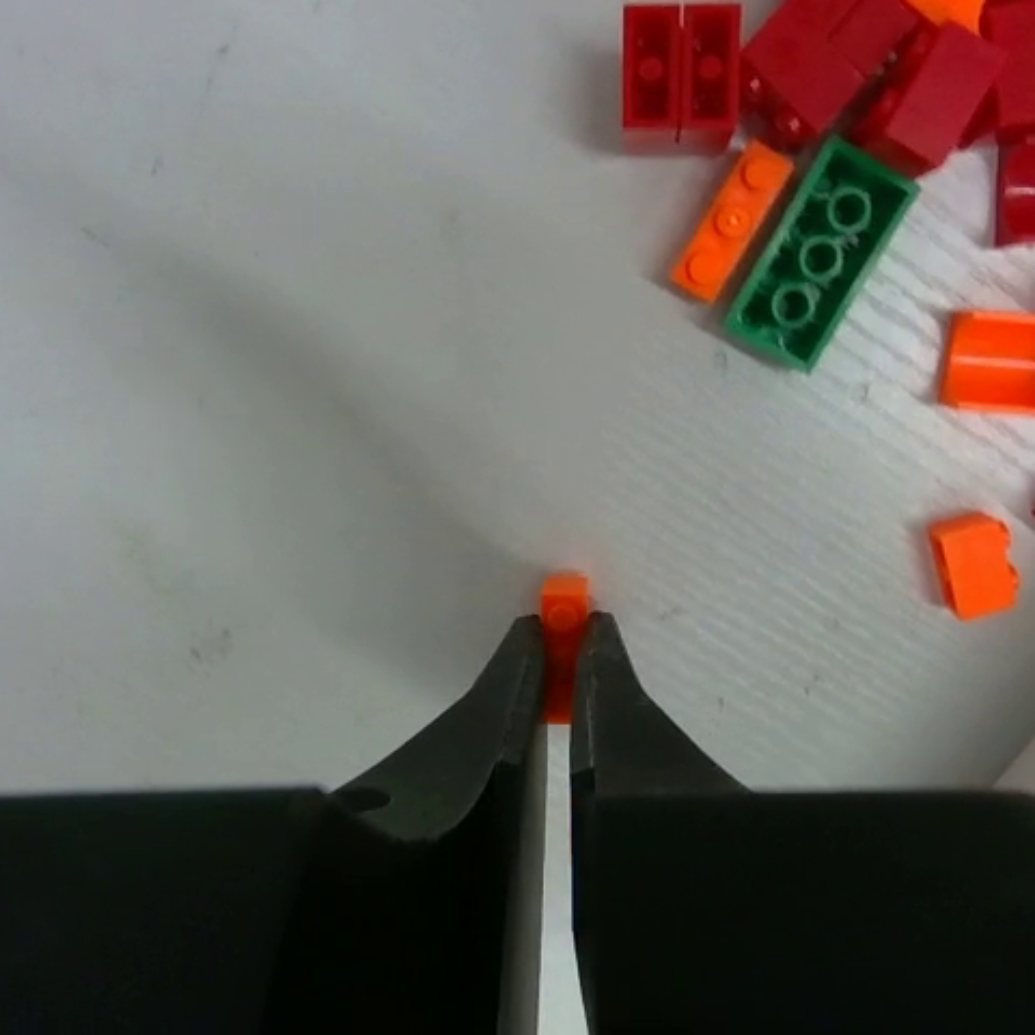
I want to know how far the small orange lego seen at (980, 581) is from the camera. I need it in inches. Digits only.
5.6
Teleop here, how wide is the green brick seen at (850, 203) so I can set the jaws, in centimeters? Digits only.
1.5
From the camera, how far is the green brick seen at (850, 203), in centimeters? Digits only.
12.8
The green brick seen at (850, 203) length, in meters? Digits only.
0.032
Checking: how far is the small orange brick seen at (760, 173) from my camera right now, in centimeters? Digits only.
12.5
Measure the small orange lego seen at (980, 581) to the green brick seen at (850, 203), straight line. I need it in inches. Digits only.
2.6
